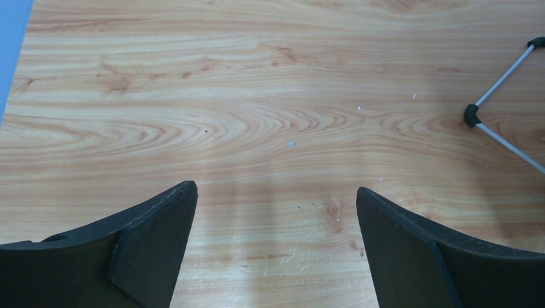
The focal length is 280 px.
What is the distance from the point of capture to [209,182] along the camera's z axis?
0.867ft

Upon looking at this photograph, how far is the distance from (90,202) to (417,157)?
318 millimetres

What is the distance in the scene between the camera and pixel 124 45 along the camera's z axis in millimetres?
304

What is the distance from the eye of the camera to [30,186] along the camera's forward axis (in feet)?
0.842

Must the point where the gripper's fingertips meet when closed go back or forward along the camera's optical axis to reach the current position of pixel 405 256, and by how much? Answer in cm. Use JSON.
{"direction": "back", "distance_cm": 5.7}

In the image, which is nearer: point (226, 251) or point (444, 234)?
point (444, 234)

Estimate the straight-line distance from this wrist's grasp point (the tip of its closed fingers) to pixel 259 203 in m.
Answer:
0.115

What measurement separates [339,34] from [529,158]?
0.238 m

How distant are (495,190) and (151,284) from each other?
1.031ft

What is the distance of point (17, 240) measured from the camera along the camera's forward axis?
242mm

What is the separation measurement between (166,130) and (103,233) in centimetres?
21.5

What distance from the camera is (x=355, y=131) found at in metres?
0.285

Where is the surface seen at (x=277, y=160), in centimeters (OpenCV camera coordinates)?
(0.0, 0.4, 27.3)

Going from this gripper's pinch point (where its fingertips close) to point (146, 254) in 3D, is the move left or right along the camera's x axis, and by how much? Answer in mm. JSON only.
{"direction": "left", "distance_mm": 43}

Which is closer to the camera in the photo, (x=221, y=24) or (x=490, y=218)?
(x=490, y=218)

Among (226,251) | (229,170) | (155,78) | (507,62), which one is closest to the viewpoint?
(226,251)

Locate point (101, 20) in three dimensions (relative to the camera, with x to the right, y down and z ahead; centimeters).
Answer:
(-20.0, -15.6, 31.2)

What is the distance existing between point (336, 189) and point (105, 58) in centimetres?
28.2

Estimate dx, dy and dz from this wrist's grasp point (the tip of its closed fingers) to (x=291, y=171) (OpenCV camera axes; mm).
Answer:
(14, -4, 121)

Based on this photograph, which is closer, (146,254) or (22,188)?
(146,254)

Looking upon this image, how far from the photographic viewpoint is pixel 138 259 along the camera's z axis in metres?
0.088

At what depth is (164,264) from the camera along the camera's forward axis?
108 mm

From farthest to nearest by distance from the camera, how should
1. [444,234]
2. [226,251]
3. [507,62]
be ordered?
[507,62]
[226,251]
[444,234]

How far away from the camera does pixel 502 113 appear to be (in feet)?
0.974

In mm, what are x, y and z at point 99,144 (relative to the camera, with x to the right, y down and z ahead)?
(-175, -13, 271)

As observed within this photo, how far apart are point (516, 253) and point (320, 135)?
219 millimetres

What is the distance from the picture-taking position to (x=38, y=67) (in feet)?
0.959
